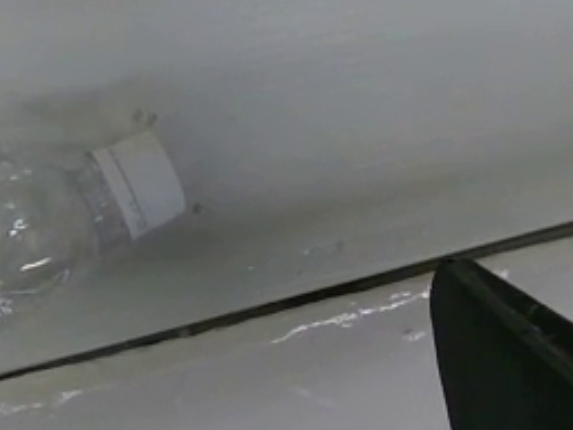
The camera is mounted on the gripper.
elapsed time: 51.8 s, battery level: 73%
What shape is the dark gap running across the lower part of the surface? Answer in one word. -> Straight
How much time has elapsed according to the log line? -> The elapsed time is 51.8 s.
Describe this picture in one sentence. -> A clear plastic bottle with a white cap lies on a pale grey surface crossed by a dark gap, with a black gripper finger at the lower right.
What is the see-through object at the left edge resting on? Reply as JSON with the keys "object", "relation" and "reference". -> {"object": "clear bottle", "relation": "on", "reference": "pale grey surface"}
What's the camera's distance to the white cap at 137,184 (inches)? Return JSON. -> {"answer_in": 10.7}
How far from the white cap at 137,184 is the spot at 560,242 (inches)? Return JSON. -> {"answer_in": 8.2}
